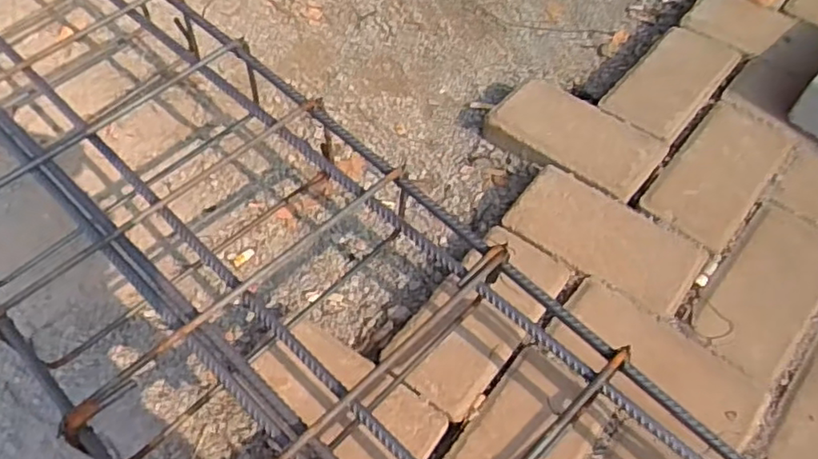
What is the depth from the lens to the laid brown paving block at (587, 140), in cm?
80.9
